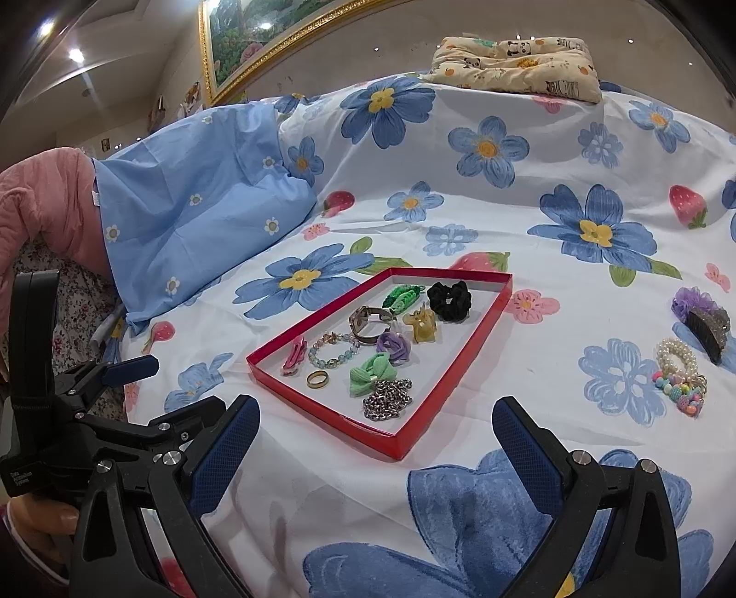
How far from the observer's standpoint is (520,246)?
436mm

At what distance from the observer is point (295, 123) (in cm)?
75.9

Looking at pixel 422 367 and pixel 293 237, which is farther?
pixel 293 237

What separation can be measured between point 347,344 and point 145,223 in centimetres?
71.1

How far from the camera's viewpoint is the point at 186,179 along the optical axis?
2.156 ft

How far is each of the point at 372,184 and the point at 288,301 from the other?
42.3 cm

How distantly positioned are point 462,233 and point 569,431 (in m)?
0.447

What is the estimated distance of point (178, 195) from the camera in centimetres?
64.3

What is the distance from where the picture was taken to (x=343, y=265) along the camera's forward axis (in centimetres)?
54.4

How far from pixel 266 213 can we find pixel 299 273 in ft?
0.946

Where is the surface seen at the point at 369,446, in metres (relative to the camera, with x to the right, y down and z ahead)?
(-0.003, 0.095, 0.189)

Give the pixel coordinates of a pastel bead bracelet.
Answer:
(682,391)

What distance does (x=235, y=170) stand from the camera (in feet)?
2.570

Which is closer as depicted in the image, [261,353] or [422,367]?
[422,367]

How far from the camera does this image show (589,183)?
425 mm

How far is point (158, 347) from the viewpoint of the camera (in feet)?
1.279

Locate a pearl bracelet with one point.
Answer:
[676, 356]

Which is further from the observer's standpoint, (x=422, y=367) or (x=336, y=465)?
(x=422, y=367)

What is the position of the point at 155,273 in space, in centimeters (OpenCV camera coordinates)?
(-56.0, -10.9, 56.1)

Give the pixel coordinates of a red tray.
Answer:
(391, 446)

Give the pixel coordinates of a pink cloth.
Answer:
(41,202)
